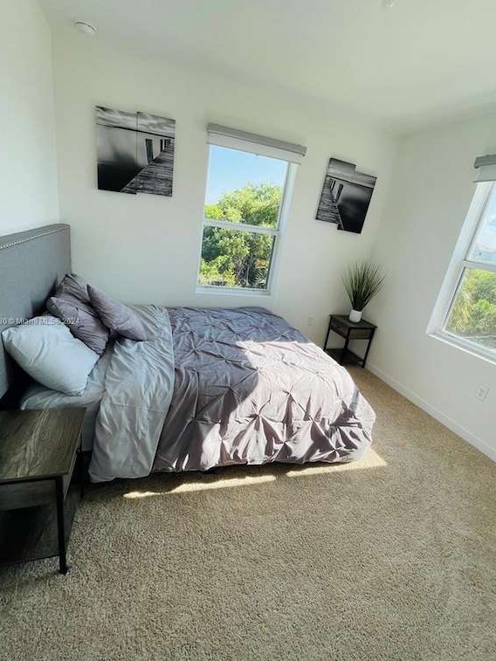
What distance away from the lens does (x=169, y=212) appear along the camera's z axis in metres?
2.56

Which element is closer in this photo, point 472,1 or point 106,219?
point 472,1

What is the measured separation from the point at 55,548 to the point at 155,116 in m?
2.77

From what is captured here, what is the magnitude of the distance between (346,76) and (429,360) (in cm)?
240

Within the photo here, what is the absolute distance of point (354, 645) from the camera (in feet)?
3.70

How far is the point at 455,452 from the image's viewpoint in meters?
2.25

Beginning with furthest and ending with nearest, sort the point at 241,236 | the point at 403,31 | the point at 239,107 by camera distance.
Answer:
the point at 241,236, the point at 239,107, the point at 403,31

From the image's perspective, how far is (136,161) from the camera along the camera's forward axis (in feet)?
7.59

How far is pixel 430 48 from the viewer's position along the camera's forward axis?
165cm

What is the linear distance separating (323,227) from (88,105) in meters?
2.29

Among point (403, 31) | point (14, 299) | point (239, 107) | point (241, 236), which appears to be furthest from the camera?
point (241, 236)

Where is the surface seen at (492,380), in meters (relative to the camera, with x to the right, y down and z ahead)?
(1.84, 0.37, 2.23)

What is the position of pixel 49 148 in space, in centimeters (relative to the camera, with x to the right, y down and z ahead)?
(-139, -128, 199)

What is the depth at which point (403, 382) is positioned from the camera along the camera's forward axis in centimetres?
296

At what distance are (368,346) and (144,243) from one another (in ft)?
8.45

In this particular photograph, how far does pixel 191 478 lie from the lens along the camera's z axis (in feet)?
5.55

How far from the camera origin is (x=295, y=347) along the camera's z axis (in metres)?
2.18

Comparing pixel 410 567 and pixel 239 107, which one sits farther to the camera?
pixel 239 107

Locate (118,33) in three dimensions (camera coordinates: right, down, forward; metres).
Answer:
(-0.87, -2.00, 1.89)

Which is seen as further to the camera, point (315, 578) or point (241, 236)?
point (241, 236)

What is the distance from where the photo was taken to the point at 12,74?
4.57 feet

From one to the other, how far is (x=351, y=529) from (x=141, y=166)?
286 cm

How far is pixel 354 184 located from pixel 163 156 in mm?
1914
